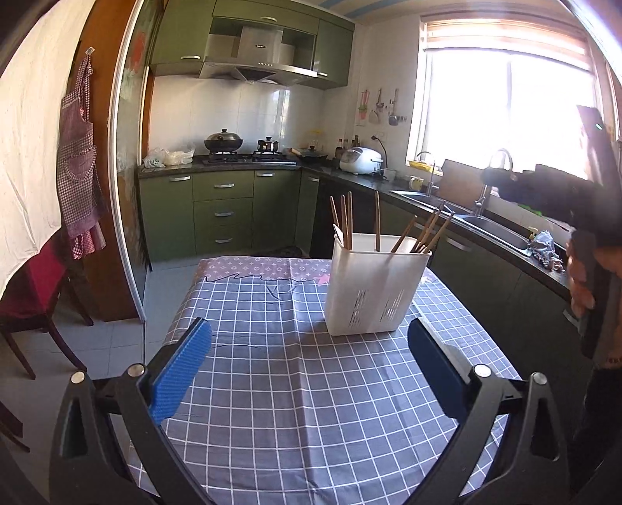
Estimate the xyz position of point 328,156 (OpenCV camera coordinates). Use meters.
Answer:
(0.189, -0.951, 2.186)

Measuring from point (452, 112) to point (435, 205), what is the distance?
0.788 meters

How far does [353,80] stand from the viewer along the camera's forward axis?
179.9cm

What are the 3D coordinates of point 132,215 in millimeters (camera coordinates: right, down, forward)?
(-1115, -248, 1197)

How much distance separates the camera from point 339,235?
0.310 metres

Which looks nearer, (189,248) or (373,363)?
(373,363)

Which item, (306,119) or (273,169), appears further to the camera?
(306,119)

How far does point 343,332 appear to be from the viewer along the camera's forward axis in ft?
1.223

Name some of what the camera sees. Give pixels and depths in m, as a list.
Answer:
- desk (272,389): 0.273 m

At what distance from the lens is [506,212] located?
102.5 centimetres

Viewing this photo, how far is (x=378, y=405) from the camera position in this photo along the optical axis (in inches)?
10.21

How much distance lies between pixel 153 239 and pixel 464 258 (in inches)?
76.27

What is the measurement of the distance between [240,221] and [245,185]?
11.57 inches

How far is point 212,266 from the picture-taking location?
0.522 metres

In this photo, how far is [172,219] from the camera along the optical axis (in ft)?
5.055

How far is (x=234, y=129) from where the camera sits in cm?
191.4

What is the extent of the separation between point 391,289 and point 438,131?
5.451 feet

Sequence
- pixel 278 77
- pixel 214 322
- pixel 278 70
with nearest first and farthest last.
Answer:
pixel 214 322 → pixel 278 70 → pixel 278 77
